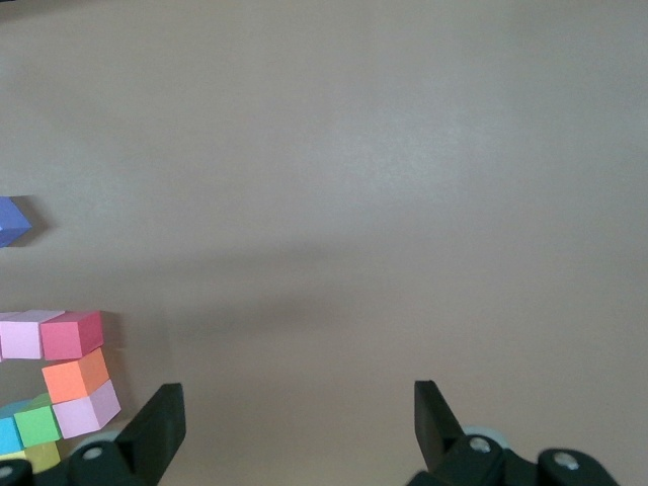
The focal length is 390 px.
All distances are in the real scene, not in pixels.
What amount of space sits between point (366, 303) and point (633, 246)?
1.414 feet

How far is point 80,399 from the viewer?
0.612m

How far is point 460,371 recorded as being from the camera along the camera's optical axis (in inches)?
25.51

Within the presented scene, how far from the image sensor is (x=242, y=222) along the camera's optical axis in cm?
63.1

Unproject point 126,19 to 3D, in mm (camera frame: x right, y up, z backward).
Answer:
(-309, 347, -598)

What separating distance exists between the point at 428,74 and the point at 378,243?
0.270 m

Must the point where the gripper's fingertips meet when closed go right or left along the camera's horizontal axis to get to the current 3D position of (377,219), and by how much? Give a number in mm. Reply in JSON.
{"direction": "right", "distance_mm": 92}

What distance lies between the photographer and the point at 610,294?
0.623 meters

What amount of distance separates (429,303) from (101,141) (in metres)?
0.589

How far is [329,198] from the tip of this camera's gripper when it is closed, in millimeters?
477

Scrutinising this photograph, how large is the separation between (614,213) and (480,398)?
14.38 inches

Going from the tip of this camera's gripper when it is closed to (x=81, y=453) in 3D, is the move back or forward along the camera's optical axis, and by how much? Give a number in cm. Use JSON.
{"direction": "back", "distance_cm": 6.2}

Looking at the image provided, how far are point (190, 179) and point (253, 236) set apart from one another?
0.442 feet

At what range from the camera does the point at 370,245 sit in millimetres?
628

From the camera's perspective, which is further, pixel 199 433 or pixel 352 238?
pixel 199 433

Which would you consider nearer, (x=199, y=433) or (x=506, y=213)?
(x=506, y=213)

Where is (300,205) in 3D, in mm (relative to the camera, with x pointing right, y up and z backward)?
(-41, 63, -625)

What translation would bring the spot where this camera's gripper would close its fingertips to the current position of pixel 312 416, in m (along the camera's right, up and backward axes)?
(-0.013, -0.234, -0.503)

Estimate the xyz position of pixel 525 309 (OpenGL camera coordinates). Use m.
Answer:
(0.324, -0.105, -0.631)

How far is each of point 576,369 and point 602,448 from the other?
0.149m

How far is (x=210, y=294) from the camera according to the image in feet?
2.122

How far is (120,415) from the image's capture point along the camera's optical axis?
2.232 feet

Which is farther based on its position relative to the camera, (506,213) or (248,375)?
(248,375)

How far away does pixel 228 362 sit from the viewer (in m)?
0.660

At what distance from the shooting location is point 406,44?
589 mm
